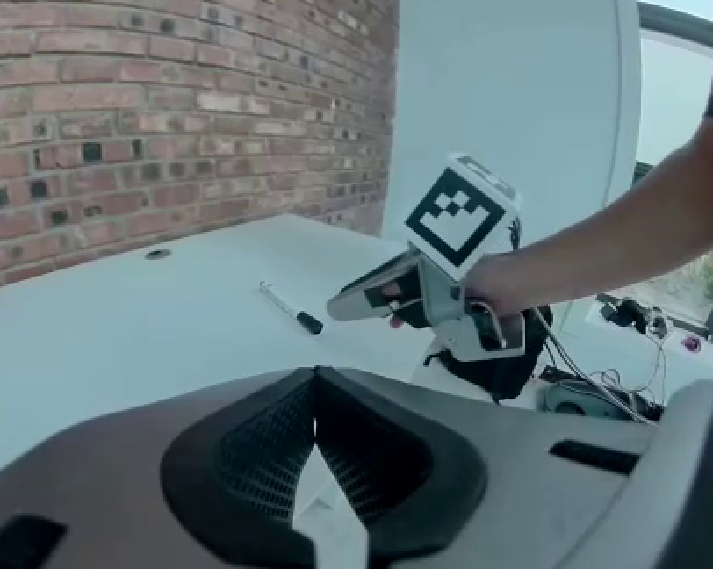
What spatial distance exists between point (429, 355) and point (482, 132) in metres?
1.166

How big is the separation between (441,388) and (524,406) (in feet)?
1.342

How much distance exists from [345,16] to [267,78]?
507 mm

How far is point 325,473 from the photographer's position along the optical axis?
8.35 inches

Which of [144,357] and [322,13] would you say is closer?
[144,357]

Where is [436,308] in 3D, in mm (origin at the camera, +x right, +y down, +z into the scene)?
(63, 19, 212)

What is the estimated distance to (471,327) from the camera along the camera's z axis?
222 millimetres

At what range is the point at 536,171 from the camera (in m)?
1.067

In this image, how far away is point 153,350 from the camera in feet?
0.924

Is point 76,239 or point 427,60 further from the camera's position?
point 427,60

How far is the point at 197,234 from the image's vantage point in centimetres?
63.3

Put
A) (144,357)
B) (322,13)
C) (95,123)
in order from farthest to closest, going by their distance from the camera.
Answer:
(322,13) > (95,123) > (144,357)

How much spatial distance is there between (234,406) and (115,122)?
65.1cm

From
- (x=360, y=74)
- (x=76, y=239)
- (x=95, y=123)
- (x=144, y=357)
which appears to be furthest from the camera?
(x=360, y=74)

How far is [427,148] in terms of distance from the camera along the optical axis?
1.275 m

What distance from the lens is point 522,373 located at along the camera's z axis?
115.0cm

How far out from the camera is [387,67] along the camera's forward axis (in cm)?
106.6

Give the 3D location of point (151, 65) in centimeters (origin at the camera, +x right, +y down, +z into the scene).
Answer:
(-44.2, -47.0, 35.2)

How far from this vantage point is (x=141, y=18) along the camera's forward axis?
274mm

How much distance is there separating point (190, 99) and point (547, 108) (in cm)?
139.8

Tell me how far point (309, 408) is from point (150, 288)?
442mm

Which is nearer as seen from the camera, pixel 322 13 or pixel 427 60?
pixel 322 13

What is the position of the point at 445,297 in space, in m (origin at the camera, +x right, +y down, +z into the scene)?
(0.068, 0.011, 0.207)
